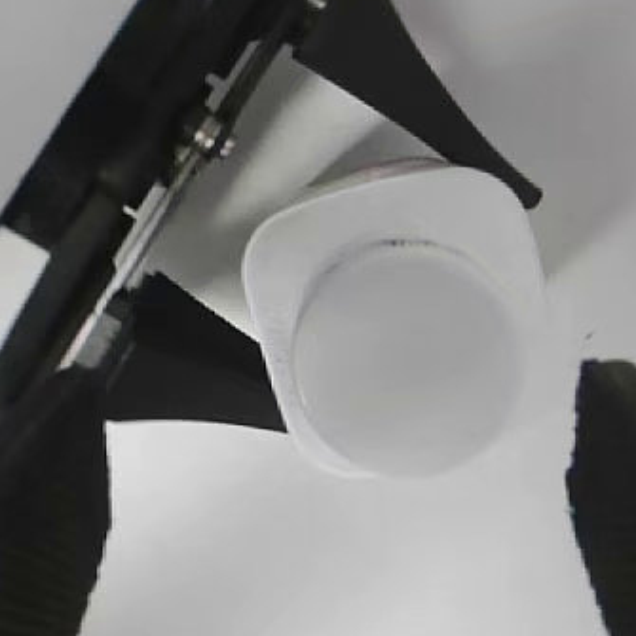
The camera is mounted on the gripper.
Question: For alignment with the cap at (405, 355), would you move the gripper left or right? Reply in plain English.
Answer: Easy: right.

Question: Estimate depth: the cap at (405, 355). A rough figure will do. Reply in plain English.
Answer: 6 inches.

